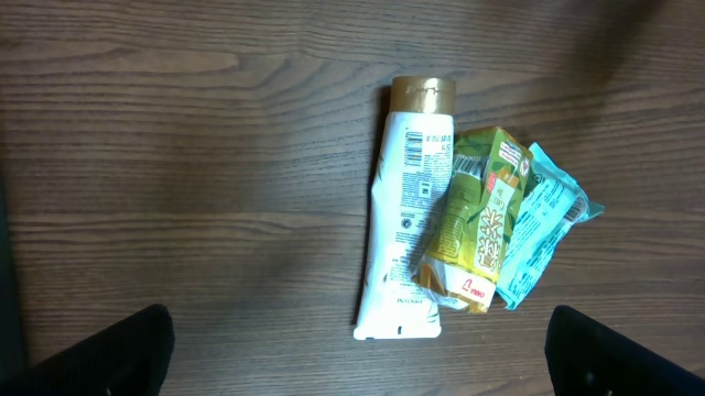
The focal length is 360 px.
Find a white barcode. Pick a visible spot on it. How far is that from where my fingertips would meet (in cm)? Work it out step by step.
Where the fingertips would meet: at (350, 326), depth ~ 9.5 cm
White barcode: at (414, 136), depth ~ 25.7 cm
Forward = object depth - fingertip depth = 25.7 - 9.5 = 16.2 cm
Right of the fingertips ~ 4.5 cm
Down from the fingertips ~ -7.9 cm
Distance = sqrt(forward**2 + right**2 + down**2) = sqrt(16.2**2 + 4.5**2 + (-7.9)**2) = 18.6 cm
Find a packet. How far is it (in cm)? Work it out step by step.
Position in the image: (461, 262)
Opposite edges: (448, 305), (502, 129)
Size in pixels = sqrt((502 - 448)**2 + (305 - 129)**2) = 184 px
Physical size ~ 13.2 cm
Distance = focal length * physical size / size in pixels = 360 * 13.2 / 184 = 25.8 cm
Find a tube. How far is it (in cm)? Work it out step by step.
Position in the image: (398, 315)
Opposite edges: (396, 338), (414, 77)
Size in pixels = sqrt((414 - 396)**2 + (338 - 77)**2) = 262 px
Physical size ~ 20.5 cm
Distance = focal length * physical size / size in pixels = 360 * 20.5 / 262 = 28.2 cm
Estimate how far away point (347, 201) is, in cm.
29.3
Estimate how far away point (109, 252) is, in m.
0.268
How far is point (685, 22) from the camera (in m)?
0.332
